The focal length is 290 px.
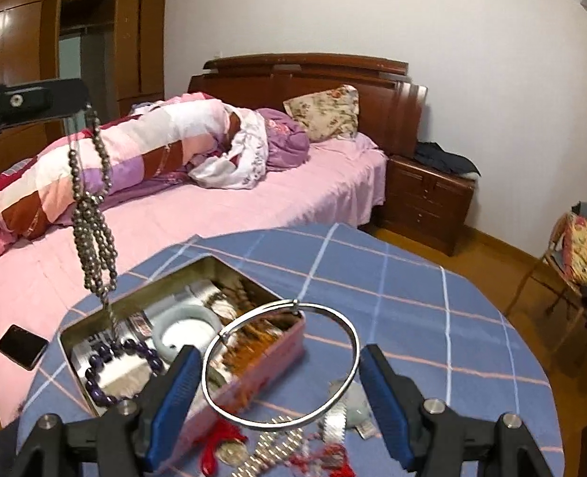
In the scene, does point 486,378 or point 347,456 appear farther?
point 486,378

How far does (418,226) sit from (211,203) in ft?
4.005

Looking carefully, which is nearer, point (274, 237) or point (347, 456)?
point (347, 456)

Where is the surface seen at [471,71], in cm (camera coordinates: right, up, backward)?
(111.8, 108.9, -134.9)

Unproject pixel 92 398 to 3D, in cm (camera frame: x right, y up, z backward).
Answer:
(-17.0, -13.0, -17.4)

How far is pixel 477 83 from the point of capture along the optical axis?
1.363 metres

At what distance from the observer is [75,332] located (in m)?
0.206

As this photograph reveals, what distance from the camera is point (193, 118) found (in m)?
0.932

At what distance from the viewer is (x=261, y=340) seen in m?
0.253

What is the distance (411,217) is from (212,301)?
152.4 centimetres

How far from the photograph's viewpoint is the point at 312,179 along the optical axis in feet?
3.749

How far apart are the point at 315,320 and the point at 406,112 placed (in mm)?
1609

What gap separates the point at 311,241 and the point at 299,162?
91.2 cm

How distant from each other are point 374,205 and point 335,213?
1.740 feet

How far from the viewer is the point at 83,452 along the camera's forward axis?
47 mm

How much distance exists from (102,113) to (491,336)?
11.090 feet

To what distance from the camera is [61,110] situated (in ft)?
0.291

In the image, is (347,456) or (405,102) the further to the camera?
(405,102)

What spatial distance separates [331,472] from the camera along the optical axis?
162mm

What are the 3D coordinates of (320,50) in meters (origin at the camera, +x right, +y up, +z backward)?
(0.214, 1.383, -1.802)

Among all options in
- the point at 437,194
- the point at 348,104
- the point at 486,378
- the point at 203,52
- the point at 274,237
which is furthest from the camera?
the point at 203,52

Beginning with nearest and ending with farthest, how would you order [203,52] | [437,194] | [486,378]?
[486,378] → [437,194] → [203,52]

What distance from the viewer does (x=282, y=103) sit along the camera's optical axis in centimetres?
187.6
